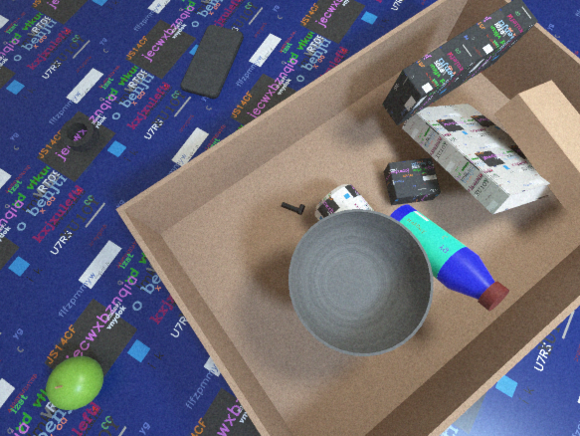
Tell me whether the phone @ (x=212, y=62) is closer to the camera than the box @ (x=458, y=61).

no

Can you tell how far the bottle @ (x=453, y=260) is from the camera? Answer in a sentence.

The bottle @ (x=453, y=260) has a depth from the camera of 377 millimetres.

Tell me which of the surface at (x=405, y=258) and the surface at (x=523, y=234) sits nearer to the lens. Answer in a sentence.

The surface at (x=405, y=258) and the surface at (x=523, y=234) differ in depth, and the closer of them is the surface at (x=405, y=258).

Would you say the surface at (x=359, y=154) lies more than 300 millimetres from where the camera is?

yes

The surface at (x=579, y=36): less than 1000 millimetres from camera?

yes

How far off is the surface at (x=176, y=338) from whoever took this picture? Answer in a sentence.

The surface at (x=176, y=338) is at a depth of 490 millimetres.

